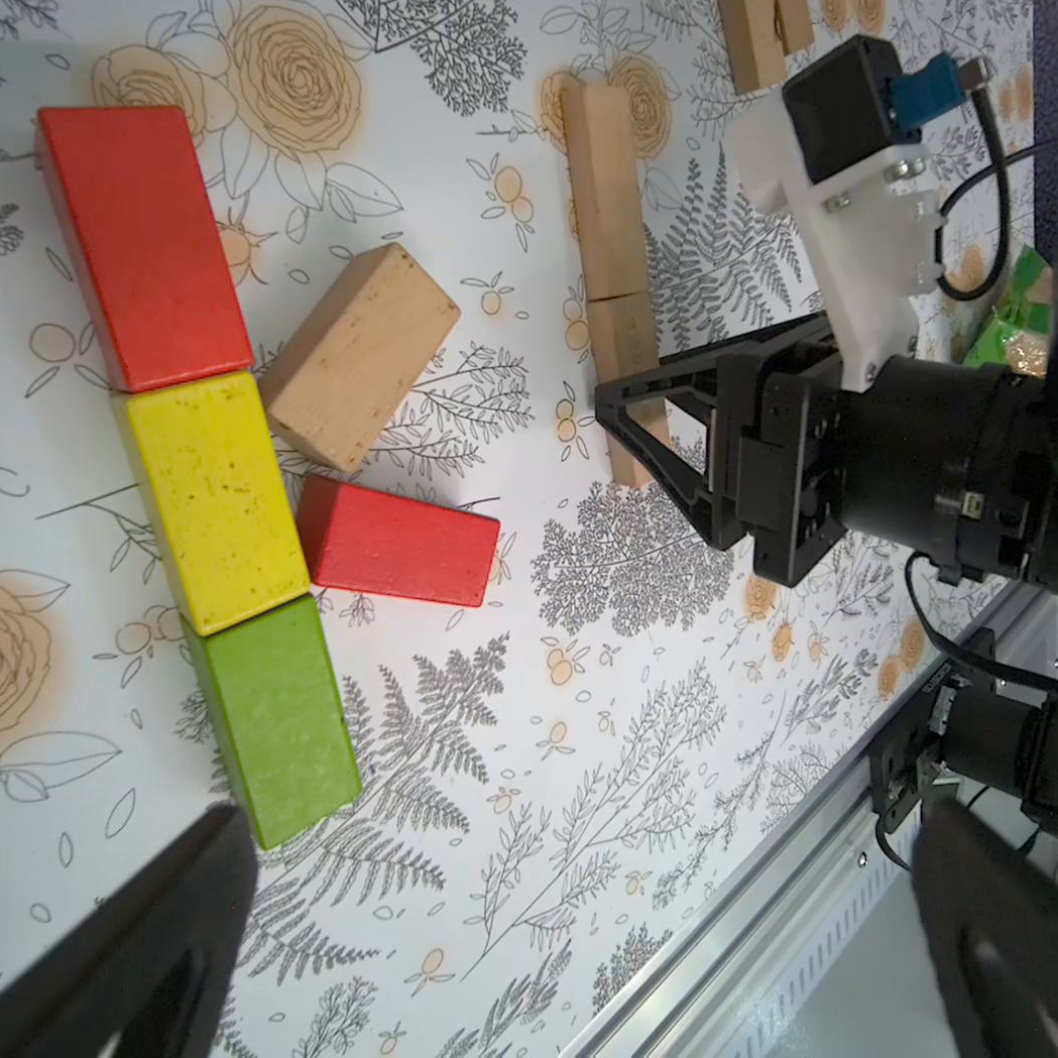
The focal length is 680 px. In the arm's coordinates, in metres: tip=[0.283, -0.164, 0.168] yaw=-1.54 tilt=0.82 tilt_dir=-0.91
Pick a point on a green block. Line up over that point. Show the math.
Green block: at (283, 718)
Going straight down, the gripper lands at: (288, 638)
Offset right in the picture ≈ -0.002 m
Offset up in the picture ≈ -0.021 m
Picture right, in the arm's axes = (cos(yaw), sin(yaw)) = (cos(-1.54), sin(-1.54)) = (0.031, -1.000)
Picture up, in the arm's axes = (-sin(yaw), cos(yaw)) = (1.000, 0.031)
Move = offset right · picture right + offset up · picture up = -0.002 · (0.031, -1.000) + (-0.021) · (1.000, 0.031) = (-0.021, 0.001) m
New position = tip + move = (0.283, -0.164) + (-0.021, 0.001) = (0.262, -0.163) m
Distance to move = √((-0.021)² + 0.001²) = 0.021 m
Lined up to begin with (within 0.02 m)? 0.021 ≥ 0.02, so no
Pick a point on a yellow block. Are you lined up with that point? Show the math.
Yellow block: at (215, 499)
Going straight down, the gripper lands at: (288, 638)
Offset right in the picture ≈ -0.018 m
Offset up in the picture ≈ 0.037 m
Picture right, in the arm's axes = (cos(yaw), sin(yaw)) = (cos(-1.54), sin(-1.54)) = (0.031, -1.000)
Picture up, in the arm's axes = (-sin(yaw), cos(yaw)) = (1.000, 0.031)
Move = offset right · picture right + offset up · picture up = -0.018 · (0.031, -1.000) + 0.037 · (1.000, 0.031) = (0.036, 0.019) m
New position = tip + move = (0.283, -0.164) + (0.036, 0.019) = (0.319, -0.145) m
Distance to move = √(0.036² + 0.019²) = 0.041 m
Lined up (within 0.02 m)? 0.041 ≥ 0.02, so no
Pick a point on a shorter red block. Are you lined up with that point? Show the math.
Shorter red block: at (397, 546)
Going straight down, the gripper lands at: (288, 638)
Offset right in the picture ≈ 0.032 m
Offset up in the picture ≈ 0.020 m
Picture right, in the arm's axes = (cos(yaw), sin(yaw)) = (cos(-1.54), sin(-1.54)) = (0.031, -1.000)
Picture up, in the arm's axes = (-sin(yaw), cos(yaw)) = (1.000, 0.031)
Move = offset right · picture right + offset up · picture up = 0.032 · (0.031, -1.000) + 0.020 · (1.000, 0.031) = (0.021, -0.031) m
New position = tip + move = (0.283, -0.164) + (0.021, -0.031) = (0.304, -0.195) m
Distance to move = √(0.021² + (-0.031)²) = 0.037 m
Lined up (within 0.02 m)? 0.037 ≥ 0.02, so no
